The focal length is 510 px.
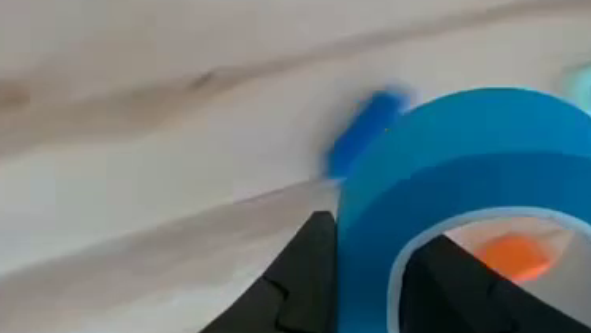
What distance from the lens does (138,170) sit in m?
0.17

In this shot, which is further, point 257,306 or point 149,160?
point 149,160

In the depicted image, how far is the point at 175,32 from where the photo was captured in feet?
0.52

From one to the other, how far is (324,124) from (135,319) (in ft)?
0.33

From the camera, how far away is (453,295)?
2.73 inches

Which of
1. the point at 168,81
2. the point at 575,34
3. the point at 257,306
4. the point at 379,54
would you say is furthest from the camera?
the point at 575,34

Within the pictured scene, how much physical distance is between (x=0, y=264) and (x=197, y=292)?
67mm

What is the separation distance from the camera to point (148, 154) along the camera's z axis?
0.558ft

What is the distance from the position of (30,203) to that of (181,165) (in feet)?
0.15

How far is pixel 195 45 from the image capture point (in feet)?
0.53

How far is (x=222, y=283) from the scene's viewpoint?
20.2cm

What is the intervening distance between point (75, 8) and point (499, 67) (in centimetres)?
16.2

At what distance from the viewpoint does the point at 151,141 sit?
0.17 meters

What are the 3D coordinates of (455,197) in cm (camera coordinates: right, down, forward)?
(2.6, 0.5, 8.1)

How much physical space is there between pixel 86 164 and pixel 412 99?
4.74 inches

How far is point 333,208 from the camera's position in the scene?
0.679 feet

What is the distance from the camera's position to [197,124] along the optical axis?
0.564ft

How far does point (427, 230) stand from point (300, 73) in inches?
4.14

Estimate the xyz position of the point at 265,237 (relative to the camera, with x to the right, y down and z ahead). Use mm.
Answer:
(-11, 27, 201)

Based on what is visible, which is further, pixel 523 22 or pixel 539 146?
pixel 523 22

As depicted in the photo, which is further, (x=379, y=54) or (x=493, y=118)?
(x=379, y=54)

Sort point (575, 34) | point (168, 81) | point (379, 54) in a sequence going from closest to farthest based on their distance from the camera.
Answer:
point (168, 81) < point (379, 54) < point (575, 34)

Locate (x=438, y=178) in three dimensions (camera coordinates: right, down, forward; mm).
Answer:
(23, 2, 80)
